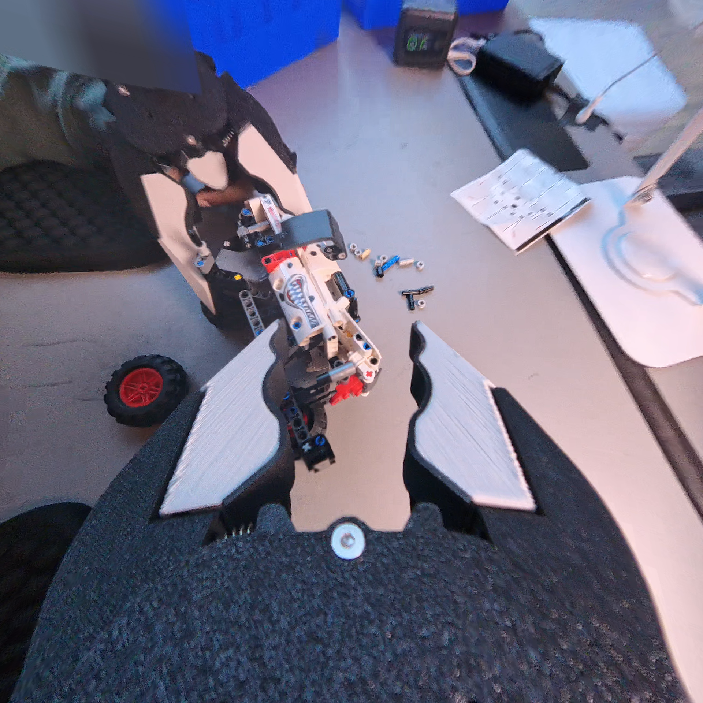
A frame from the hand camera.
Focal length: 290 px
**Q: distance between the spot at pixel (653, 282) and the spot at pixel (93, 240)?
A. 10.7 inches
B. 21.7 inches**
B.

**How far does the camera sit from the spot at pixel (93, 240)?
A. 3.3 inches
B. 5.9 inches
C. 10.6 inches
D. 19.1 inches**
C.

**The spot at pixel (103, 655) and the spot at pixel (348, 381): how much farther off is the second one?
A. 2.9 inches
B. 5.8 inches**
B.

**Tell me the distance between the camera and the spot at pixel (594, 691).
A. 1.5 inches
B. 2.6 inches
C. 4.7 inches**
A.

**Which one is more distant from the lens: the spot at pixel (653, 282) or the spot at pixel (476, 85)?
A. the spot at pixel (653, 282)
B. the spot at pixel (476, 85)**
B.

